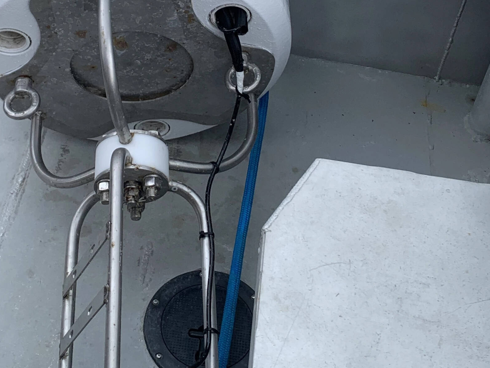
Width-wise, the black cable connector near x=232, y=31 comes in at 0.04m.
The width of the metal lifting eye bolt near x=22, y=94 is 0.06m.
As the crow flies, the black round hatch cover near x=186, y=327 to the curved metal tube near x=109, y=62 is 0.50m.
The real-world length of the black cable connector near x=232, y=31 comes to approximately 0.10m.
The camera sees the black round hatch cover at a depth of 1.76m.
